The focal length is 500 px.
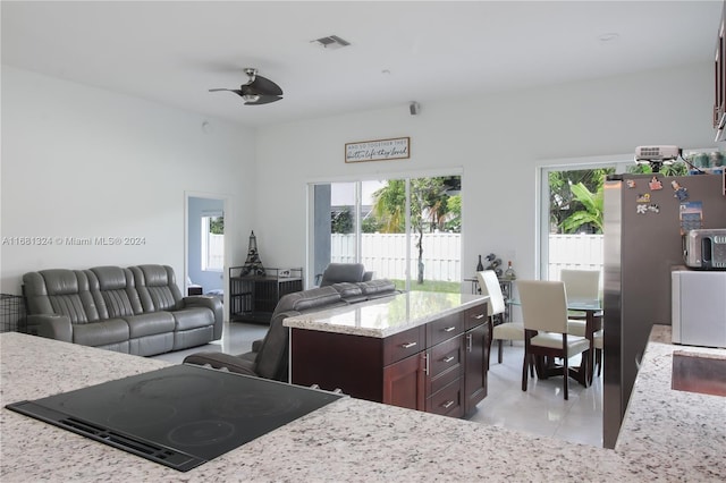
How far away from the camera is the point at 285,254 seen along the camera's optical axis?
832cm

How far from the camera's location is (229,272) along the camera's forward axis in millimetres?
8148

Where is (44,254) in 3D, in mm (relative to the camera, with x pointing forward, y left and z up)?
(5719, 3653, -150)

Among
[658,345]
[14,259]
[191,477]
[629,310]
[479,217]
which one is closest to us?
[191,477]

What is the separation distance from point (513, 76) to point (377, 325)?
13.9ft

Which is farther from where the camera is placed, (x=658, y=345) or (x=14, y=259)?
(x=14, y=259)

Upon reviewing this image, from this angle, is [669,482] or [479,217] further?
[479,217]

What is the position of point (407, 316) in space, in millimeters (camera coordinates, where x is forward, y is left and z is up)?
(2922, -263, -442)

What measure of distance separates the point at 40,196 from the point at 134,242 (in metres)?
1.27

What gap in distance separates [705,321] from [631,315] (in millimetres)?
553

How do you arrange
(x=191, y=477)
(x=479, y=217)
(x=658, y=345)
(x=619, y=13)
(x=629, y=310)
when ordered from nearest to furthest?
(x=191, y=477)
(x=658, y=345)
(x=629, y=310)
(x=619, y=13)
(x=479, y=217)

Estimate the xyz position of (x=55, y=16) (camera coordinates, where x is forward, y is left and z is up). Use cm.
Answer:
(418, 258, 189)

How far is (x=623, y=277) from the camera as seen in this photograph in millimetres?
2801

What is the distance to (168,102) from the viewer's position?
22.7 ft

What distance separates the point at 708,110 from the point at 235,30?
4896mm

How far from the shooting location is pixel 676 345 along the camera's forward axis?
2262mm

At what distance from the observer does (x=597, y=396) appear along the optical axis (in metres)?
4.26

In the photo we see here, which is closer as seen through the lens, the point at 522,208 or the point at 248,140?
the point at 522,208

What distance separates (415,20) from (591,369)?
3472 millimetres

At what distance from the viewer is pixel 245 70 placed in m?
5.46

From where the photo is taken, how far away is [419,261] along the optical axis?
718 centimetres

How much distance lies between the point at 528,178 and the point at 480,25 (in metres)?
2.44

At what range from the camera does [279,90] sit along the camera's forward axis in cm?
532
